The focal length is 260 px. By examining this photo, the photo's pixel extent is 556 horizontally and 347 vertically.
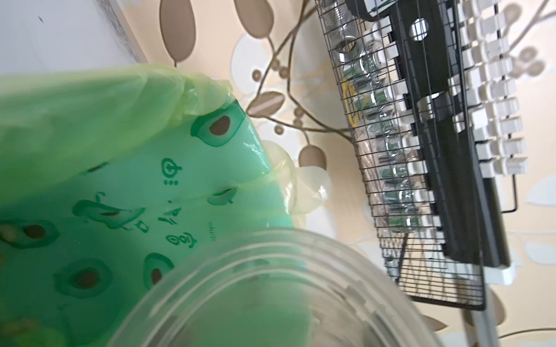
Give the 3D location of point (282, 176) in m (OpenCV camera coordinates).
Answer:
(0.004, 0.002, 0.216)

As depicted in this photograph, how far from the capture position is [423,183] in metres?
0.256

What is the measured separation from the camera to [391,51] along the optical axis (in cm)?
23.2

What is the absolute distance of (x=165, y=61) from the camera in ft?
1.552

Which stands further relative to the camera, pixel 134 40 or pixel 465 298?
pixel 134 40

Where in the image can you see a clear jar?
[257, 319]

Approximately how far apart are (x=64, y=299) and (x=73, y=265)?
0.116 ft

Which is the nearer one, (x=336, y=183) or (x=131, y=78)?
(x=131, y=78)

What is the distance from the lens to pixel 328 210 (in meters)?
0.490

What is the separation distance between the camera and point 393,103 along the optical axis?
0.811 ft

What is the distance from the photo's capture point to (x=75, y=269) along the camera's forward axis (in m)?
0.298

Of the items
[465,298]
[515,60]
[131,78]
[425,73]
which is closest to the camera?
[131,78]

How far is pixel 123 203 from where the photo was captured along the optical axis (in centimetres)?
27.0

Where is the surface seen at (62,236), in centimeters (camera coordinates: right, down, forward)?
(-24.2, 6.7, 28.6)

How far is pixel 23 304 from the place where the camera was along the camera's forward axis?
25.9 centimetres

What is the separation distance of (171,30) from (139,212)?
1.039 feet

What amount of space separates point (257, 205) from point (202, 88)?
4.27 inches

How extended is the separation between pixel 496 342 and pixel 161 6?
797 mm
